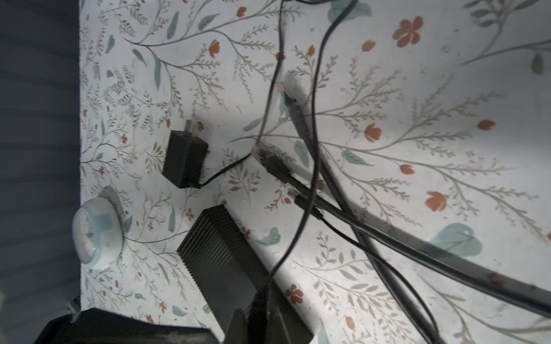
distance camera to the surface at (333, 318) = 0.200 meters
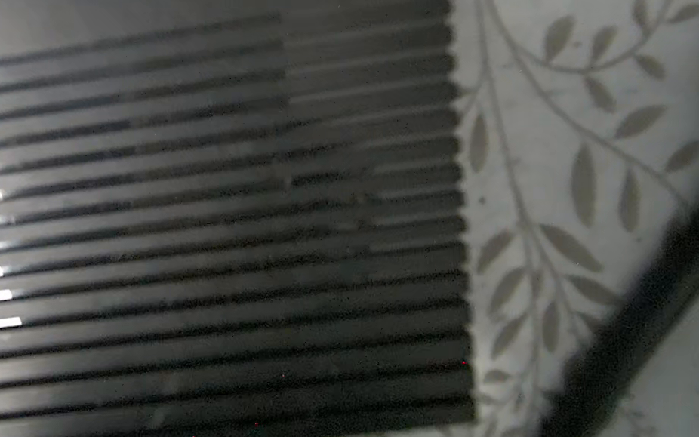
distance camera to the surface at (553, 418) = 0.112 meters
